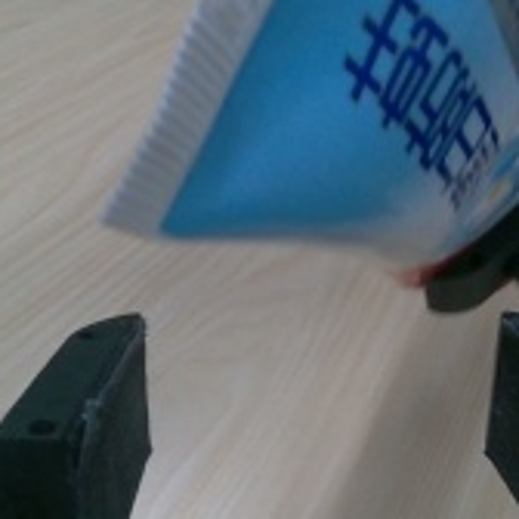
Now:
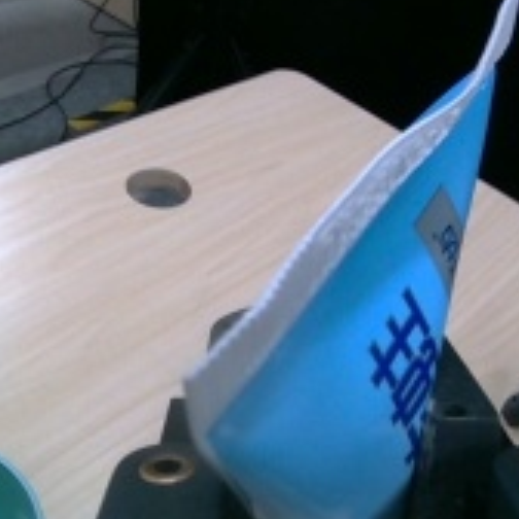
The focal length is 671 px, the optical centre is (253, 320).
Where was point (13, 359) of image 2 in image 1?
out of view
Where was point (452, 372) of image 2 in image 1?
on the gripper
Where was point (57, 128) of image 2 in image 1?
out of view
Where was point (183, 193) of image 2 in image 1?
out of view
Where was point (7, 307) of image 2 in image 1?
out of view
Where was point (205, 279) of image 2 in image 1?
out of view
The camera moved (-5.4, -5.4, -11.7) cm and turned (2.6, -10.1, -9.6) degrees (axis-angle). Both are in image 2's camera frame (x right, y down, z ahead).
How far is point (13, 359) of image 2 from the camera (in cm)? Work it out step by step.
Match in image 1: out of view, so can't triangulate
Depth by eye ~ 37.8 cm
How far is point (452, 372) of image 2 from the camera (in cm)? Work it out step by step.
Match in image 1: it moves with the camera, so can't triangulate
Depth by eye ~ 8.9 cm
